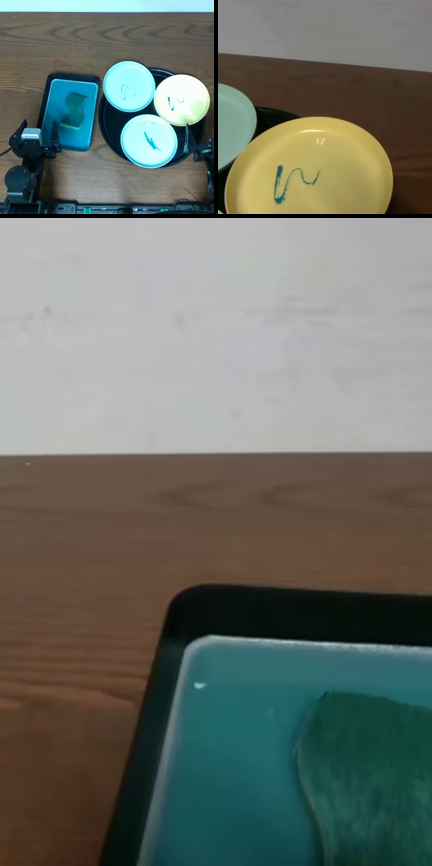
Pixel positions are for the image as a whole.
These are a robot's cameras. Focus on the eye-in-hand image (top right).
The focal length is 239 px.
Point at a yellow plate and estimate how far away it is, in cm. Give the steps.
Location: (309, 172)
Opposite edges: (230, 172), (391, 172)
Apparent span = 391 - 230 = 161 px
Real span ~ 18.2 cm
Distance from the camera = focal length * real span / apparent span = 239 * 18.2 / 161 = 27.0 cm
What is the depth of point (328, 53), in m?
0.602
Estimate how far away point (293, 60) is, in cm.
61.8
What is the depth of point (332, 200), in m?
0.253
